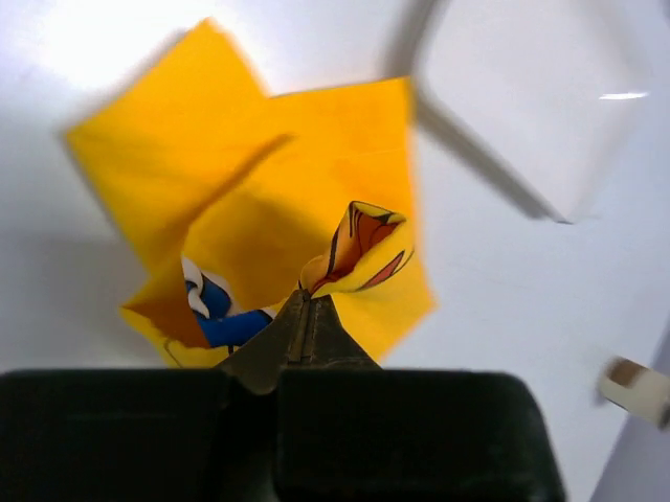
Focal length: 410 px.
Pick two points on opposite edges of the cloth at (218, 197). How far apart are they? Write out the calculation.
Real size ≈ 18.4 cm
Endpoints: (108, 210), (409, 175)
Apparent size = √((409 - 108)² + (210 - 175)²) = 303 px
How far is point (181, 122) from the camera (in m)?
0.201
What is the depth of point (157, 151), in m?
0.199
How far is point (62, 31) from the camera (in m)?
0.176
